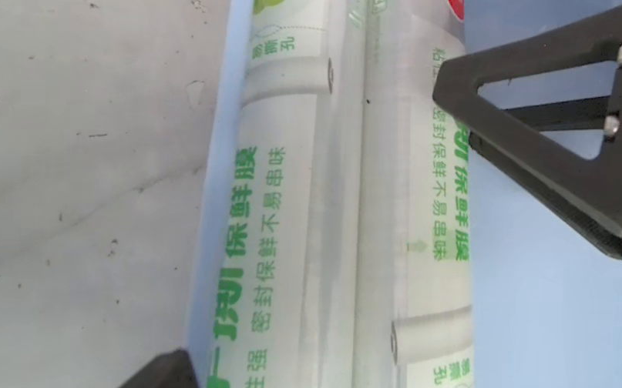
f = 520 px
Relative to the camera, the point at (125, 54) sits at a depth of 0.231 meters.
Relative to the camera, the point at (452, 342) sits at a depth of 0.195 meters.
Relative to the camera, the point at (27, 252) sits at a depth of 0.217 meters.
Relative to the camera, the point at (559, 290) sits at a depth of 0.259 meters.
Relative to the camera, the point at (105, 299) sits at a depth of 0.220 meters.
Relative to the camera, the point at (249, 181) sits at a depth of 0.191 meters.
